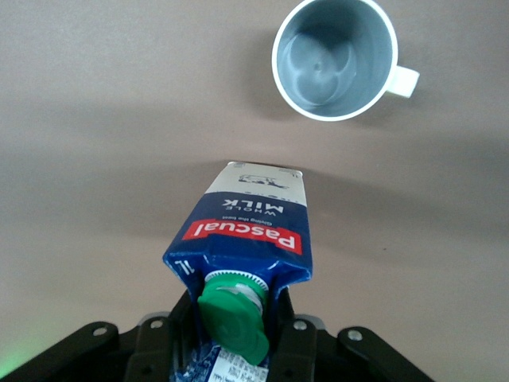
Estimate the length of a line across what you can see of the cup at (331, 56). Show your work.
True size ≈ 8.1 cm
Edges: (273, 78), (395, 34)
Size in pixels = √((395 − 273)² + (78 − 34)²) = 130 px
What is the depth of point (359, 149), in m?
0.31
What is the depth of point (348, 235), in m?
0.34
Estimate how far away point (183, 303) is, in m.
0.14
